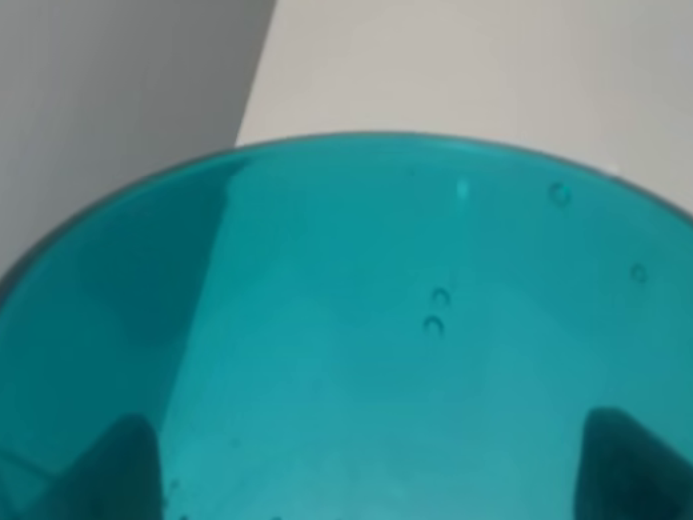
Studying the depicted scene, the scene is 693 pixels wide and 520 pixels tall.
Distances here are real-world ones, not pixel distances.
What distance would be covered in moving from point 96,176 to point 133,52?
8.1 cm

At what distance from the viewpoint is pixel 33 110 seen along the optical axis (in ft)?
1.509

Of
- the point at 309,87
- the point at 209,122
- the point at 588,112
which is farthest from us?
the point at 209,122

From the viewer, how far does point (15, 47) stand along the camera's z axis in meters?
0.445

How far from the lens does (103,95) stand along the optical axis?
19.32 inches

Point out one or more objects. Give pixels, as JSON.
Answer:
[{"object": "teal cup", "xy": [355, 360]}]

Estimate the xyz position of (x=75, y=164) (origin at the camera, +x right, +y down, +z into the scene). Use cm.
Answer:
(-16.4, -5.8, 48.6)

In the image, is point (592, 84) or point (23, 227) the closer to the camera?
point (592, 84)

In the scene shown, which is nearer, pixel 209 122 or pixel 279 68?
pixel 279 68

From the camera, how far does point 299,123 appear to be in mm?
377

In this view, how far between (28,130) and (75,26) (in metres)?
0.067

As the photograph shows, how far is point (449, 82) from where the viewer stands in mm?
339

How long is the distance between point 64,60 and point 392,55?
0.214 m

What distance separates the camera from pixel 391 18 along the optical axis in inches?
14.53

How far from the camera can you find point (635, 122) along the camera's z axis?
0.286 meters

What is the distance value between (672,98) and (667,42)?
0.022 meters

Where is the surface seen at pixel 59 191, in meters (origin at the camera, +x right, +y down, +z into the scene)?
(-0.172, -0.041, 0.482)

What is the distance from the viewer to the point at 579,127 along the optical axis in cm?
29.8
